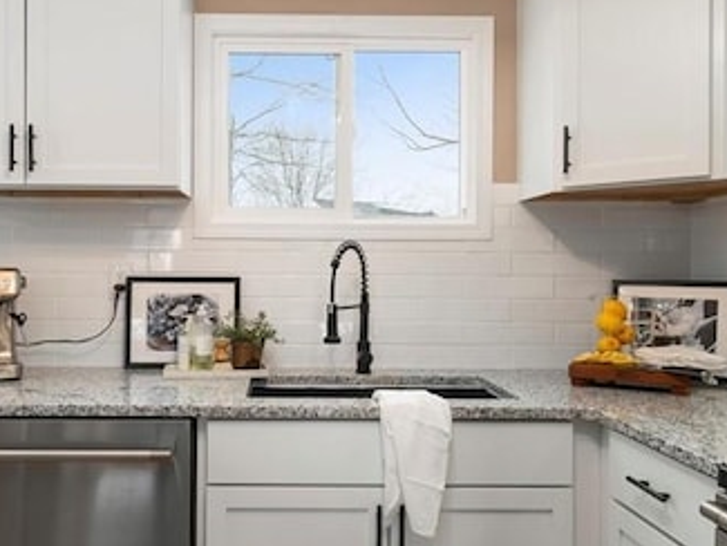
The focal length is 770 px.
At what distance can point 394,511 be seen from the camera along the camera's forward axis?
1.95 m

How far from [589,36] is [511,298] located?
2.90 feet

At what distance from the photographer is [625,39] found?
2218mm

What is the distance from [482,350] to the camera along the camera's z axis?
269 cm

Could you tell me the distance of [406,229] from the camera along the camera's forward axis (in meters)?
2.67

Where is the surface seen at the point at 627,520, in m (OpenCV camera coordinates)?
(0.60, 0.57, 1.85)

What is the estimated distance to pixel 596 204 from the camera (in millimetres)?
2716

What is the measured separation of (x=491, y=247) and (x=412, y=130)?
1.60 feet

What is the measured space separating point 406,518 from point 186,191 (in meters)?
1.19

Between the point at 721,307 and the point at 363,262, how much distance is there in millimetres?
1076

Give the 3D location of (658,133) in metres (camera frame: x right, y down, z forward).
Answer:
(0.78, -0.37, 2.16)

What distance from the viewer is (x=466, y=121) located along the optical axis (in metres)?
2.72

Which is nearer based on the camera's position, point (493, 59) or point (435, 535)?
point (435, 535)

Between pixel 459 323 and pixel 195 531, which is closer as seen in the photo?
pixel 195 531

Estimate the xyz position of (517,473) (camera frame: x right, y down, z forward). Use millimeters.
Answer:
(381, 503, 1994)

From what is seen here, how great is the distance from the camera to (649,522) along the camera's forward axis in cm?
174

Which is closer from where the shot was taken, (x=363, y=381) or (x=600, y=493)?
(x=600, y=493)

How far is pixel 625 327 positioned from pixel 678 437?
2.50 ft

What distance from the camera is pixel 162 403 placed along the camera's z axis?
1904mm

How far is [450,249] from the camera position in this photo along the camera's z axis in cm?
269

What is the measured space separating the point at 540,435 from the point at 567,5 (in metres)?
1.23
